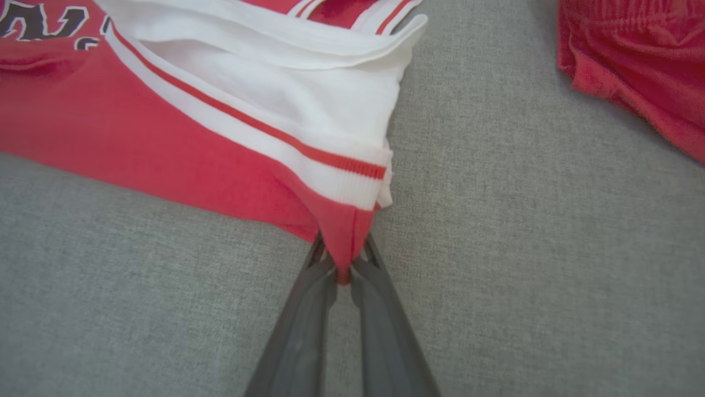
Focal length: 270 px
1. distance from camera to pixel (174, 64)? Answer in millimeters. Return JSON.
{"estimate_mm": 120}
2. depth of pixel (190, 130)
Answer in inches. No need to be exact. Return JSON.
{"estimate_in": 5}
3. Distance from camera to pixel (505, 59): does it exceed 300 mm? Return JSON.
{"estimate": false}
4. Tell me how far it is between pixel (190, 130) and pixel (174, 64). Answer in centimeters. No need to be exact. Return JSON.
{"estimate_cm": 3}
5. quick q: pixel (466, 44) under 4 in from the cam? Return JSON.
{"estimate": false}
